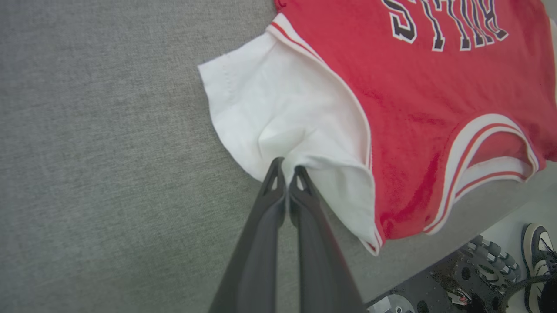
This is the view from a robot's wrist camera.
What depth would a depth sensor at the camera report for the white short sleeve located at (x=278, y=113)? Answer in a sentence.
The distance between the lens and the white short sleeve located at (x=278, y=113) is 13 centimetres.
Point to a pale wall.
I can't answer that: there isn't a pale wall in the photo.
